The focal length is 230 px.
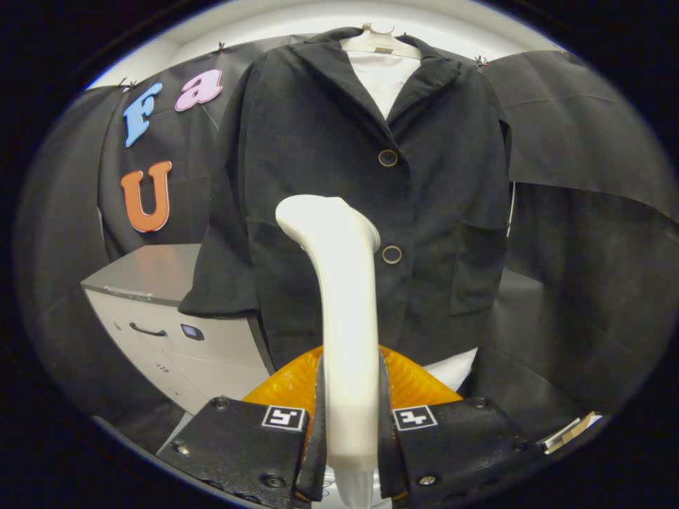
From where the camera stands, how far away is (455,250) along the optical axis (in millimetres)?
243

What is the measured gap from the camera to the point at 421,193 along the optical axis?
0.234 metres

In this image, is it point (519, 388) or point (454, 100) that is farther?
point (519, 388)

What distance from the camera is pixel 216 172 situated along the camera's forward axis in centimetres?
26.3

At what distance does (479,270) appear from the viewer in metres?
0.248

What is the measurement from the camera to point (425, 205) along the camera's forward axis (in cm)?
23.7

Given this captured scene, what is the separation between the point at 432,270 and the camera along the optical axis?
24.8 centimetres

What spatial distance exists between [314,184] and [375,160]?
72mm

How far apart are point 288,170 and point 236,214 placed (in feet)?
0.359

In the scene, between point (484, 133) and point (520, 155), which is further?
point (520, 155)

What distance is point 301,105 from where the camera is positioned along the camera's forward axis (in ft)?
0.673

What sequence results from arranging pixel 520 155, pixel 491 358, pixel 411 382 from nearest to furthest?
pixel 411 382, pixel 520 155, pixel 491 358

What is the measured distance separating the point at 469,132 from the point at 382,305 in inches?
10.90

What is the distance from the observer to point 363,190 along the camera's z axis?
23.2cm

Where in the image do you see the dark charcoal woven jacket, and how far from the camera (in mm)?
(321, 141), 218 mm

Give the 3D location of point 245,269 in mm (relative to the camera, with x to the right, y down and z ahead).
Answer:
(-129, 23, 295)

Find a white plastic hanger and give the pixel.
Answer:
[381,39]

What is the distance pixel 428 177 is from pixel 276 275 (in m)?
0.209

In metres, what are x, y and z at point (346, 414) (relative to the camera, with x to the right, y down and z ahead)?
(0.002, 0.087, 0.082)
